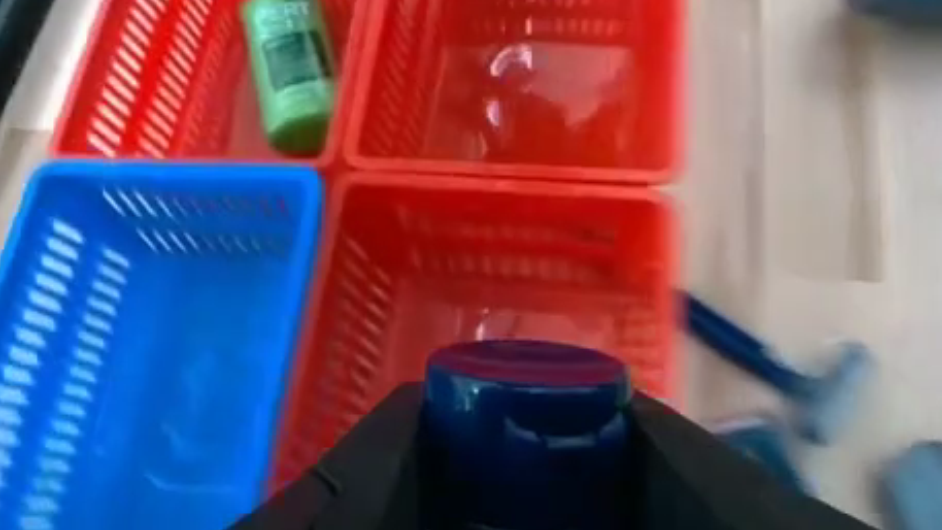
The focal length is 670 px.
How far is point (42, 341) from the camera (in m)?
0.239
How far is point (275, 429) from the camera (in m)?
0.193
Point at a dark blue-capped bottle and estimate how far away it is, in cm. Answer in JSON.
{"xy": [524, 417], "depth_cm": 8.1}
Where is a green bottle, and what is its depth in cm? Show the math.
Pixel: (291, 54)
Edge pixels: (251, 66), (330, 50)
Span in pixels = √((330 - 251)² + (66 - 50)²) = 81 px
Actual span ≈ 3.4 cm
Distance = focal length × actual span / span in pixels = 670 × 3.4 / 81 = 28.1 cm
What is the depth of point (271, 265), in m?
0.272
